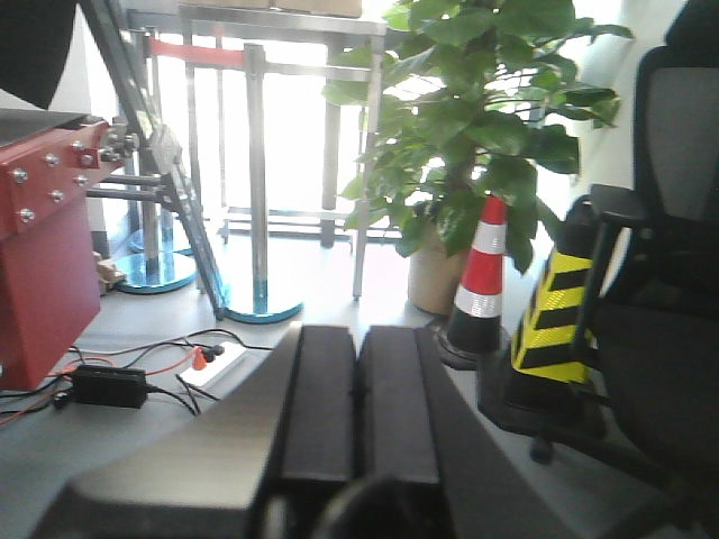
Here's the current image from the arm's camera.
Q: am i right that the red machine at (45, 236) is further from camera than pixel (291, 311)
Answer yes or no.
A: No.
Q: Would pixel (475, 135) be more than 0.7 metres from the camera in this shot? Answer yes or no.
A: Yes.
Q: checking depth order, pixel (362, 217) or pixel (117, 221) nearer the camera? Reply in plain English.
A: pixel (362, 217)
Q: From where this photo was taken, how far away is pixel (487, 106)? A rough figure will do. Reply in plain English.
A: 1.7 metres, roughly.
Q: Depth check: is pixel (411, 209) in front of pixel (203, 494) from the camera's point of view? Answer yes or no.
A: No.
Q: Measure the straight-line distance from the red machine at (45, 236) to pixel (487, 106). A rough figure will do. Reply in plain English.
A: Around 1.3 metres, point to point.
